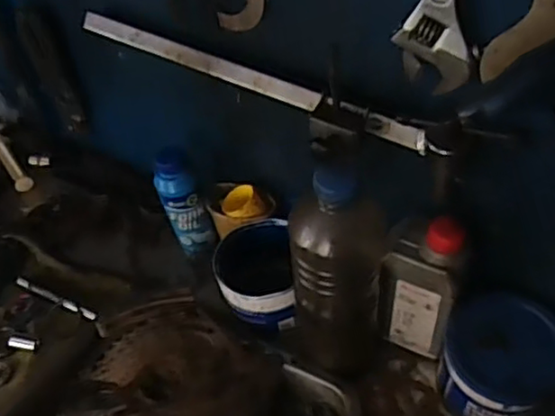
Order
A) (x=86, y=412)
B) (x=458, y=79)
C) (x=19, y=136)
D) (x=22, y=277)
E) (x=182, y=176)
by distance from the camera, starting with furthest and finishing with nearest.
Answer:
(x=19, y=136)
(x=22, y=277)
(x=182, y=176)
(x=86, y=412)
(x=458, y=79)

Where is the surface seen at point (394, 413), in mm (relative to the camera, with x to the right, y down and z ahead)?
(113, 199, 618)

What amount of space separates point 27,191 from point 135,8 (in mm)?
355

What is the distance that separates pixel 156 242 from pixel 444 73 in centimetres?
43.6

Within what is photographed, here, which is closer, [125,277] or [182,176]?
[182,176]

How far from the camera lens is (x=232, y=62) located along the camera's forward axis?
58.1 cm

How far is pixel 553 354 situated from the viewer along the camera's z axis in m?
0.563

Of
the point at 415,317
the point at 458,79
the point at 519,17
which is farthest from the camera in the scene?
the point at 415,317

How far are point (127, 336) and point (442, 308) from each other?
0.314 metres

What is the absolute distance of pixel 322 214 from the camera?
476 mm

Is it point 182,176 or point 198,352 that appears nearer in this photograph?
point 198,352

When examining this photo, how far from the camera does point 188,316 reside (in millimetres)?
684

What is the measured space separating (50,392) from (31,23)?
1.320 feet

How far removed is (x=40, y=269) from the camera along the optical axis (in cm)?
77.1

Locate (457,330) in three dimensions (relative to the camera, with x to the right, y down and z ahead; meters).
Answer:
(0.158, 0.108, 0.560)

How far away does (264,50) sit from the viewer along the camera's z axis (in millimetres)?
566

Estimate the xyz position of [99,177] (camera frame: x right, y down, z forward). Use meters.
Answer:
(-0.233, -0.040, 0.848)

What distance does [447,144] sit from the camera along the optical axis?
50.6cm

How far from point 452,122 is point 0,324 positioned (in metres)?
0.536

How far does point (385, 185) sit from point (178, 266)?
303 mm

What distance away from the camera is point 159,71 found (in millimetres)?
703

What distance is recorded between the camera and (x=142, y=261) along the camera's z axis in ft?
2.540

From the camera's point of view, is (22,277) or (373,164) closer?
(373,164)
